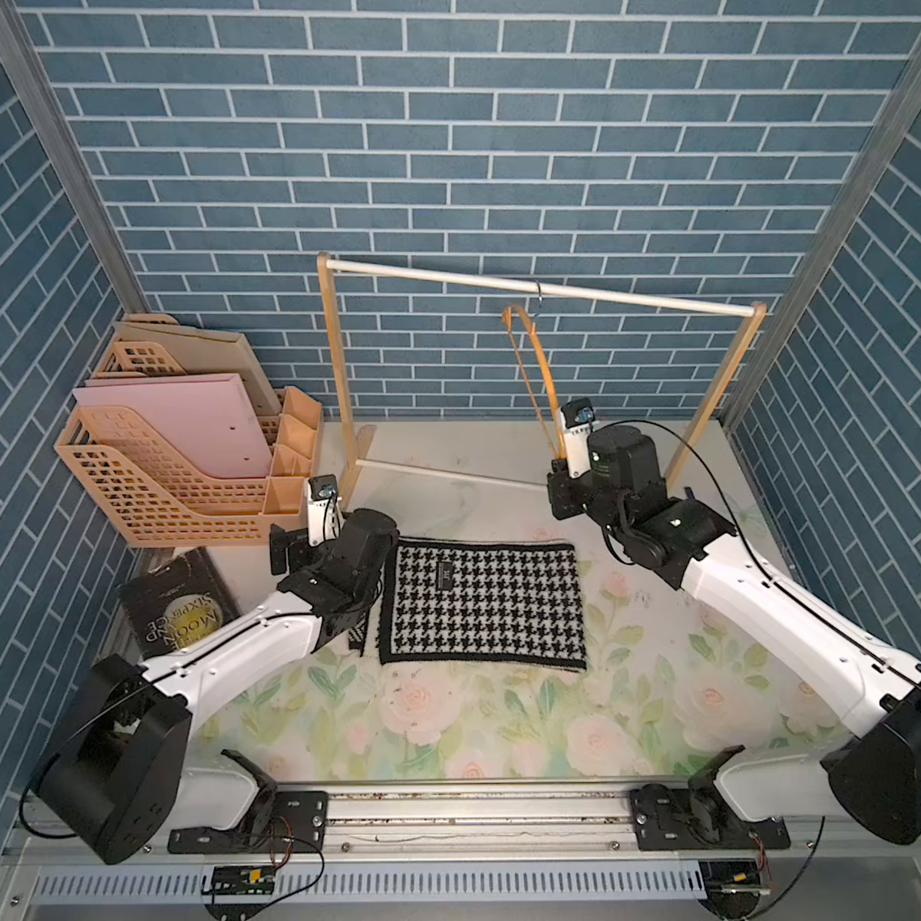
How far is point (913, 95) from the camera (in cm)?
77.5
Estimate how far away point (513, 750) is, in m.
0.815
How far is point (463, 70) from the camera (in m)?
0.764
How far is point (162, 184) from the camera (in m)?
0.883
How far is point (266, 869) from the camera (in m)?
0.722
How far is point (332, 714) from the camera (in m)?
0.845
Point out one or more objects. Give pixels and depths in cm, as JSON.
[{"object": "pink file folder", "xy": [206, 425], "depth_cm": 92.9}, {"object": "beige file folder", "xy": [203, 351], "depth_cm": 96.6}, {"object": "small green circuit board", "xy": [226, 879], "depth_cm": 73.3}]
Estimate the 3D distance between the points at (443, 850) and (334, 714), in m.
0.234
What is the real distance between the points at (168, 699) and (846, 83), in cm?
111.0
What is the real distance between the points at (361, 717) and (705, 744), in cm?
50.7
